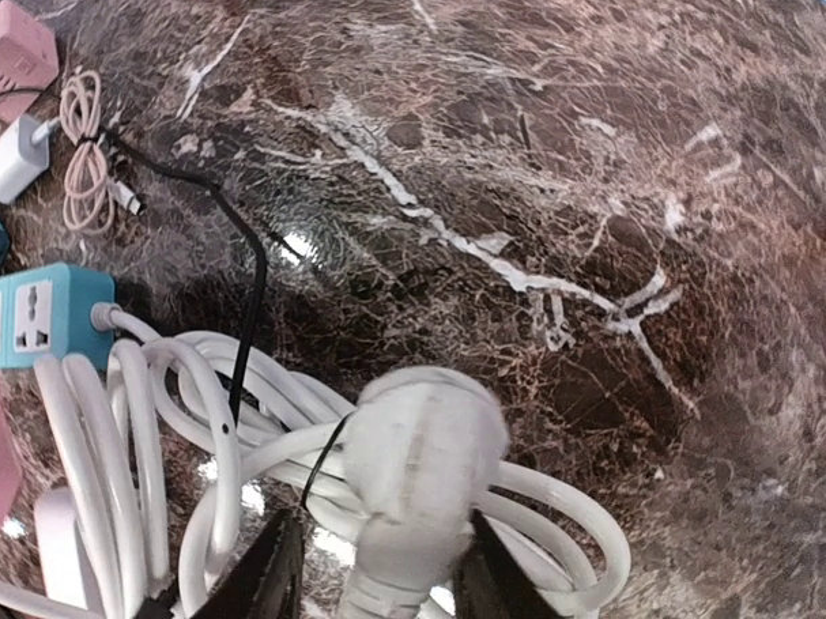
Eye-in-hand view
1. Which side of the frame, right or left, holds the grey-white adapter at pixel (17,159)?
Left
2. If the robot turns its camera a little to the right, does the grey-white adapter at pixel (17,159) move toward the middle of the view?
No
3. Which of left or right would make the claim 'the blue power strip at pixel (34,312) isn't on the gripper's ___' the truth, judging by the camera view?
Right
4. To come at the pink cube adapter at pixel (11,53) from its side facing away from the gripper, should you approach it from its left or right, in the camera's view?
Left
